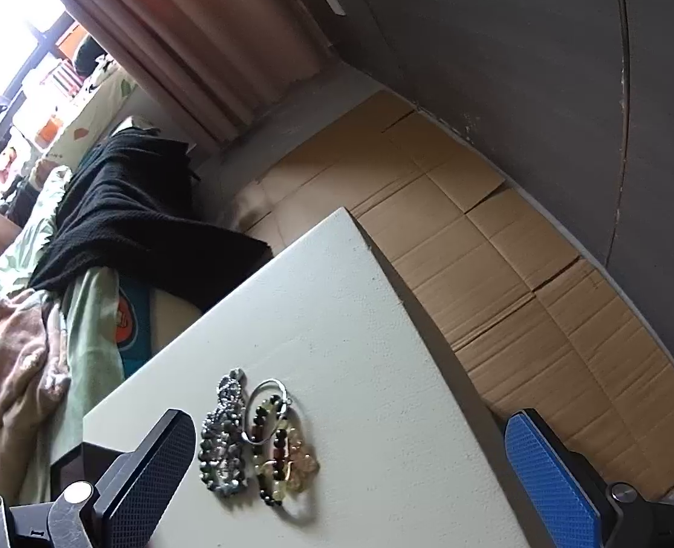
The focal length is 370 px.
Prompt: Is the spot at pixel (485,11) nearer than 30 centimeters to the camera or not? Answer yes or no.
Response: No

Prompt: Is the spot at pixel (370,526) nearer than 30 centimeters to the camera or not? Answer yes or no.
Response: Yes

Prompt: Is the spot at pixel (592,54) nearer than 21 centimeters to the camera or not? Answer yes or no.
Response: No

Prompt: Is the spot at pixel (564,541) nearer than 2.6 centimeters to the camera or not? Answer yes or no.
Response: No

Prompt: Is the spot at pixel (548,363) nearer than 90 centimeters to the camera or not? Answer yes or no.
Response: Yes

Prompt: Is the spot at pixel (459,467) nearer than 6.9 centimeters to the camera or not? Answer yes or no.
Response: No

